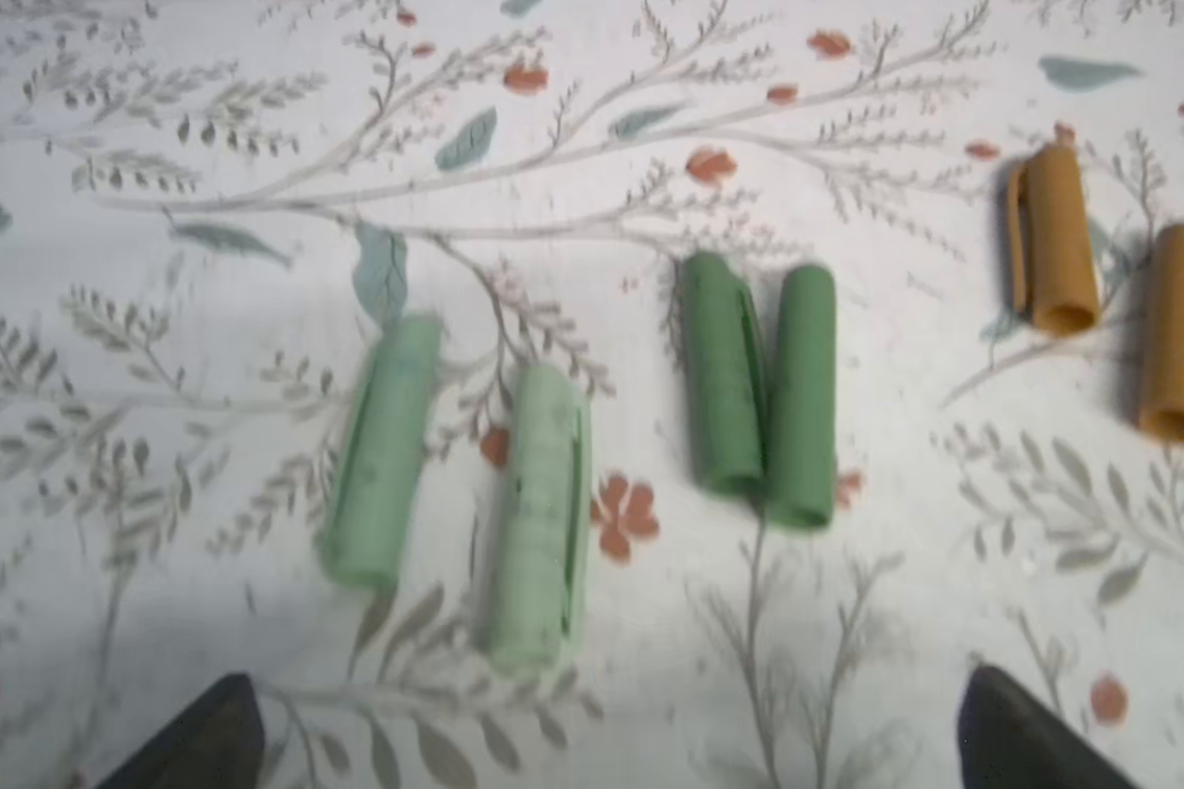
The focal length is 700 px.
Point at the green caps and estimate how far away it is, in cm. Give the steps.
Pixel: (802, 387)
Endpoints: (799, 527), (804, 265)
Size in the image = √((804 − 799)² + (527 − 265)²) = 262 px
Actual size ≈ 5.7 cm
Depth = focal length × actual size / size in the image = 700 × 5.7 / 262 = 15.2 cm
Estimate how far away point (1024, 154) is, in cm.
20.4
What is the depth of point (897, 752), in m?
0.117
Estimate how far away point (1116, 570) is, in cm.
13.3
